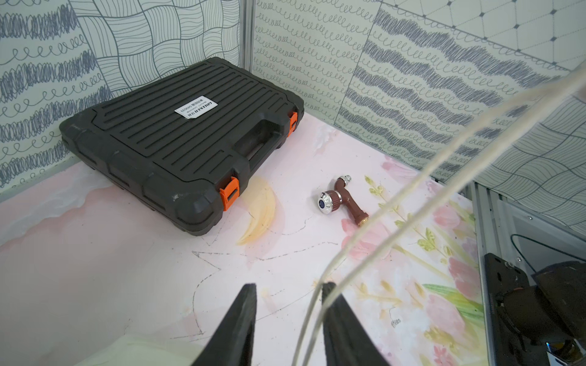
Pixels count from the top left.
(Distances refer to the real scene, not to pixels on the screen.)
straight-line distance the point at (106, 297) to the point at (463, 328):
50.9 centimetres
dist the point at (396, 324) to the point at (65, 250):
47.4 centimetres
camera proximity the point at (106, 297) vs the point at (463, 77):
the point at (106, 297)
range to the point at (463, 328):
31.7 centimetres
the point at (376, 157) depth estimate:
53.5 centimetres
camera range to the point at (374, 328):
29.4 centimetres
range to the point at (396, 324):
30.2 centimetres
